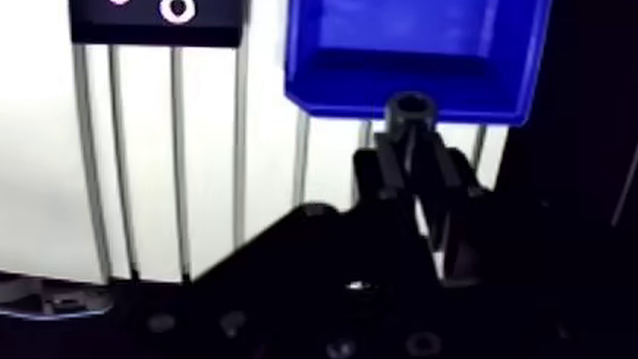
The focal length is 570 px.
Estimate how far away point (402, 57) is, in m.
0.428
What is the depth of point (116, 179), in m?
0.460
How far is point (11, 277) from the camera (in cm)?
48.8
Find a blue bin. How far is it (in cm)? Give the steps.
Position in the image: (421, 24)
Edge pixels: (287, 31), (542, 44)
Apparent size = √((542 - 287)² + (44 - 31)²) = 255 px
True size ≈ 17.4 cm
Depth = focal length × true size / apparent size = 570 × 17.4 / 255 = 38.9 cm
